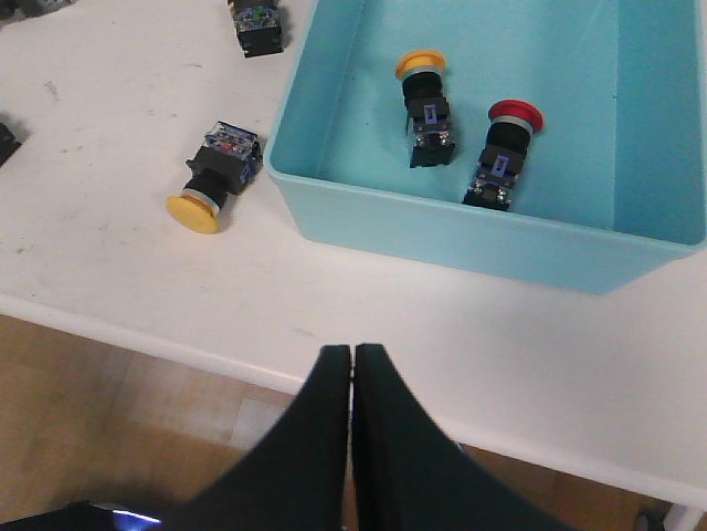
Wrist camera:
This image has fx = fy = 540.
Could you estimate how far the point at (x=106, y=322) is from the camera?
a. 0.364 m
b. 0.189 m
a
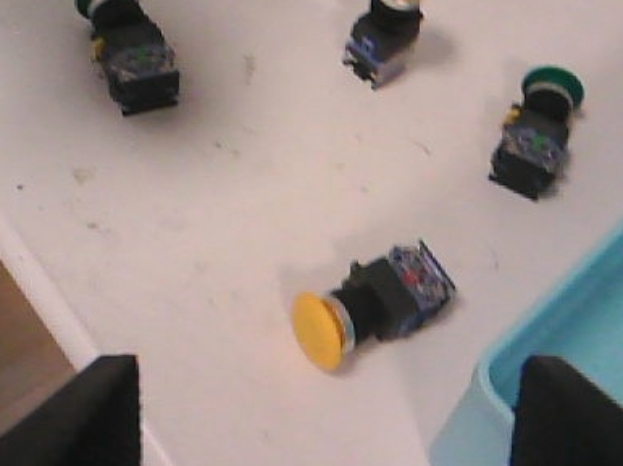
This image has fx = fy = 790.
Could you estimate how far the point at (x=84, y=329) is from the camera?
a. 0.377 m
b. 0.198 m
a
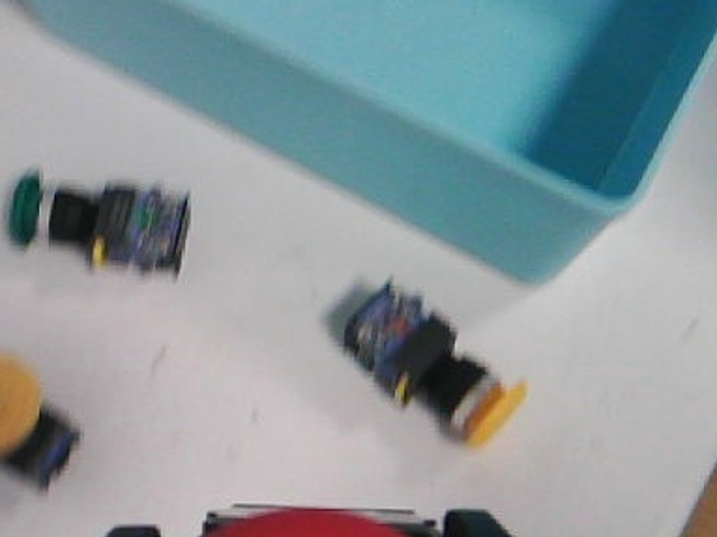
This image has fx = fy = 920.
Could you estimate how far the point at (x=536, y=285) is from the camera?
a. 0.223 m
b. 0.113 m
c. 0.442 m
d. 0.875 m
c
